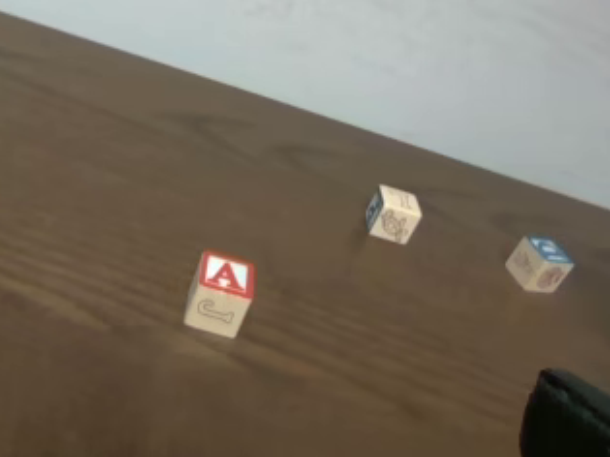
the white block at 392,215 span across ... 3.8 centimeters
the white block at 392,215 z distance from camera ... 45.8 centimeters
